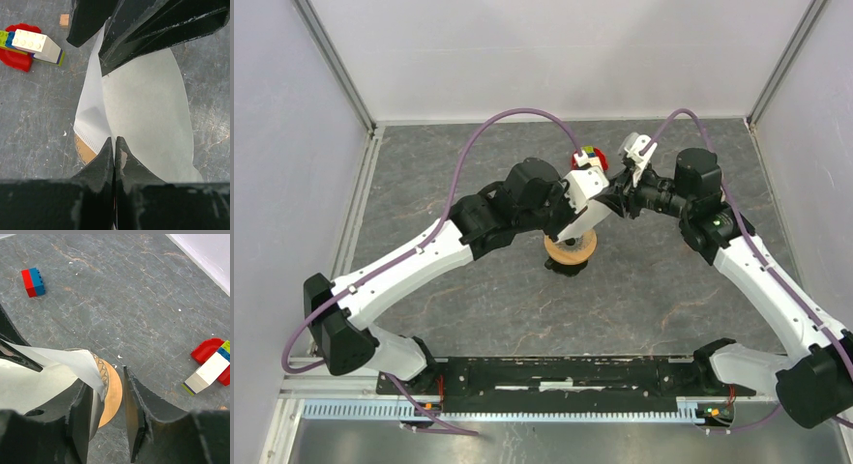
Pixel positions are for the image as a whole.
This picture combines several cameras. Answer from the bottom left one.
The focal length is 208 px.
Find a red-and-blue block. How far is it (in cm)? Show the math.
Position in the image: (33, 282)
Edges: (30, 268), (37, 296)
Apparent size = √((37 − 30)² + (296 − 268)²) = 29 px
True size ≈ 7.2 cm
Distance from the camera = focal length × true size / apparent size = 208 × 7.2 / 29 = 51.6 cm
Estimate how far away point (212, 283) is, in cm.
56.7
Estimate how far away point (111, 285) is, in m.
0.547
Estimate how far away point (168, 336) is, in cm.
48.5
